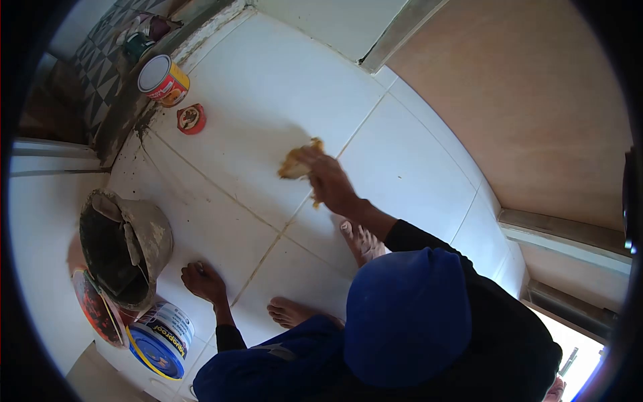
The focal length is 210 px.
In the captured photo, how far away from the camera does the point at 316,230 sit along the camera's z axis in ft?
1.70

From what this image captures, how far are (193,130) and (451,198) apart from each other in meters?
0.79

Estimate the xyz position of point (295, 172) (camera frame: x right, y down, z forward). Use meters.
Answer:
(-0.060, -0.054, 0.409)

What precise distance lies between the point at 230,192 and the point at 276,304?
0.33m

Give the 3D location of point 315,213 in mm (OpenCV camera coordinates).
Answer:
(-24, 35, 513)

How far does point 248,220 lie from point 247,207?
0.03 metres

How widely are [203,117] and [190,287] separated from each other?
1.489 feet

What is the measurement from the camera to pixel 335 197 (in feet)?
1.39

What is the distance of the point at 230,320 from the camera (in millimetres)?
425

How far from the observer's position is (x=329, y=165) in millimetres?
425

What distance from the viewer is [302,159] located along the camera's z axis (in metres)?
0.42

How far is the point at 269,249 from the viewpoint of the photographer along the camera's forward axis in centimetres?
51.3

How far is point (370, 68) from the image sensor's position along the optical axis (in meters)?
0.49

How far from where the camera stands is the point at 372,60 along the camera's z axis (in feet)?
1.48

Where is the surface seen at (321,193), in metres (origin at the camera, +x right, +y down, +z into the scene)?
(-0.008, -0.013, 0.432)

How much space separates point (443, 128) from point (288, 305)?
0.73 m

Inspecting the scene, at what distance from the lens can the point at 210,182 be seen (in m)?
0.47
